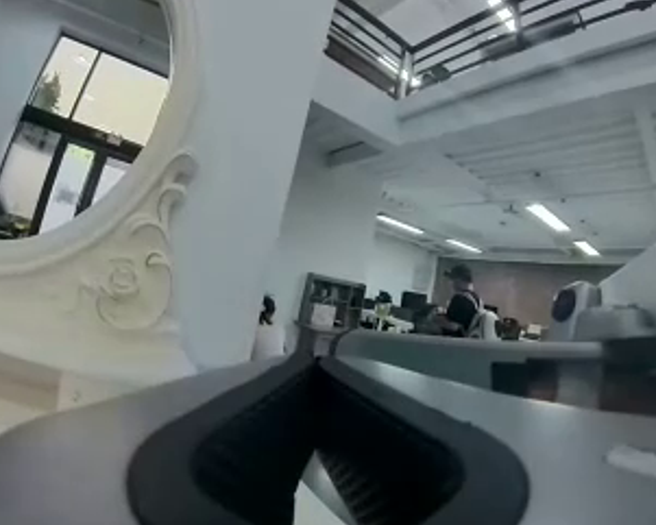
Please tell me the depth of the surface at [299, 190] as seen from the camera. (Unit: feet)
13.5
distance from camera to the surface at [312, 181], in feet?
13.8
quick q: the surface at [559, 245] farther from cam than the surface at [587, 112]? (Y/N)
Y.
Depth ordering question: the surface at [524, 64] in front of the surface at [354, 147] relative to the camera? (Y/N)
Y.
Taking 0.25 feet as the threshold, is the surface at [550, 356] beyond it from the camera? (Y/N)
Y.
